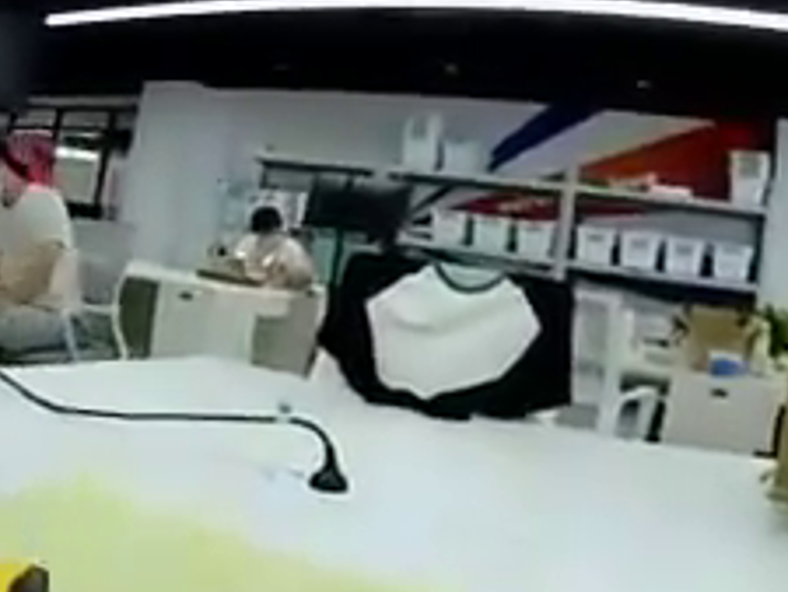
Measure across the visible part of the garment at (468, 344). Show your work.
True size ≈ 45.4 cm
Endpoints: (326, 321), (568, 360)
Size in the image = sqrt((568 - 326)^2 + (360 - 321)^2) = 245 px
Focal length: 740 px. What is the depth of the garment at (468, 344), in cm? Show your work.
Depth = focal length * true size / size in the image = 740 * 45.4 / 245 = 137.1 cm
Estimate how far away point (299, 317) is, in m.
4.351
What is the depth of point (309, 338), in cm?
446.0
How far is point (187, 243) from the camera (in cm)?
589.3
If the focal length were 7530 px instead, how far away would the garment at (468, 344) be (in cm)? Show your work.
Depth = focal length * true size / size in the image = 7530 * 45.4 / 245 = 1395.4 cm
